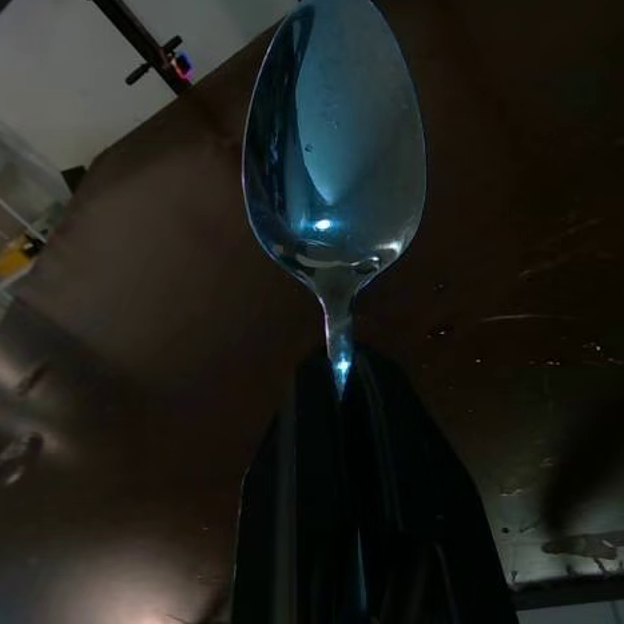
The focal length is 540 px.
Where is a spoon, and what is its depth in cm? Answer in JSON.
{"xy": [334, 142], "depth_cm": 12.3}
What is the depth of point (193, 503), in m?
0.239
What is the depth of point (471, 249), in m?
0.218
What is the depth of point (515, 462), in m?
0.153
